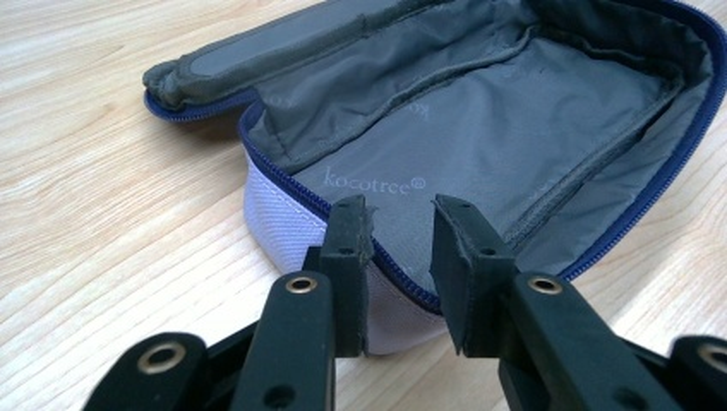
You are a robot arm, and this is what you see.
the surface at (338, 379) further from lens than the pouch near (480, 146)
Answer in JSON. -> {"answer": false}
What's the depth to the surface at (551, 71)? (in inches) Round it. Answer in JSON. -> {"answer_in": 9}
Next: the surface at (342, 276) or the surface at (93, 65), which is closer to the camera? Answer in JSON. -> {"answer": "surface at (342, 276)"}
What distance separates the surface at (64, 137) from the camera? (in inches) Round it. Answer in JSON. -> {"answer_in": 8}
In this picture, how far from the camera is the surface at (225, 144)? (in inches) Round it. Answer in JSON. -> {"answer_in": 7}
